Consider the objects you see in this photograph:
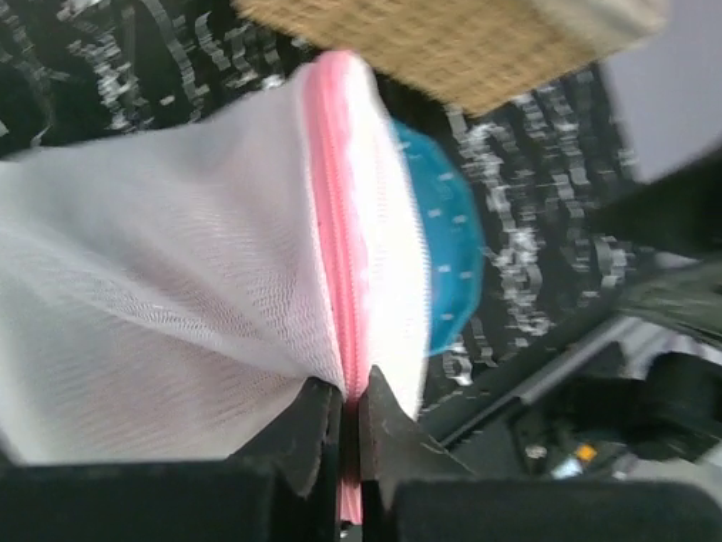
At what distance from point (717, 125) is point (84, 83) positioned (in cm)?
66.3

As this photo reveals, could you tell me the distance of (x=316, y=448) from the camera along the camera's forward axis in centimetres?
8.6

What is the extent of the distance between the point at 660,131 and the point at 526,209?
0.889ft

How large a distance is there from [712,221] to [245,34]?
33.3cm

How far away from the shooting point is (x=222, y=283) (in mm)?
146

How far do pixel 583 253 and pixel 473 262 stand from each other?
19.2 cm

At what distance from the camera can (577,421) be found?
53.8 cm

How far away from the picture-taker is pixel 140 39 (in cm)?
37.3

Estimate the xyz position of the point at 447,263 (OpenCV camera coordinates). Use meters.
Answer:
(0.075, -0.006, 0.483)

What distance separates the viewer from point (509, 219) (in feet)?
1.801

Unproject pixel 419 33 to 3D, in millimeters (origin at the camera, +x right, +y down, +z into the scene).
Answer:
(44, -179, 426)

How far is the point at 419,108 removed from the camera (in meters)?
0.502

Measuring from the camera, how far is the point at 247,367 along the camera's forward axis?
14.1cm

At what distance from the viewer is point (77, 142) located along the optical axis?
13.46 inches

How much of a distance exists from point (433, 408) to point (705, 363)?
233 millimetres

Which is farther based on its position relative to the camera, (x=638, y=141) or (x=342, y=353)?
(x=638, y=141)

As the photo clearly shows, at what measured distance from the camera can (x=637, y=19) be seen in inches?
15.07

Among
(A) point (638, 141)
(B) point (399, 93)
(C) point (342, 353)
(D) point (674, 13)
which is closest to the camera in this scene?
(C) point (342, 353)

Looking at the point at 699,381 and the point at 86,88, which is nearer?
the point at 86,88

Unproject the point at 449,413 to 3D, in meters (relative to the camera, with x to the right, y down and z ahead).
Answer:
(0.078, 0.126, 0.483)

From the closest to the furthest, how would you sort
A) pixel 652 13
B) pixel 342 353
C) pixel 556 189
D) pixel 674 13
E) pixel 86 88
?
pixel 342 353
pixel 86 88
pixel 652 13
pixel 556 189
pixel 674 13

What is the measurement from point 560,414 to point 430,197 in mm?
255

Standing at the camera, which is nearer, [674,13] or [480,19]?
[480,19]
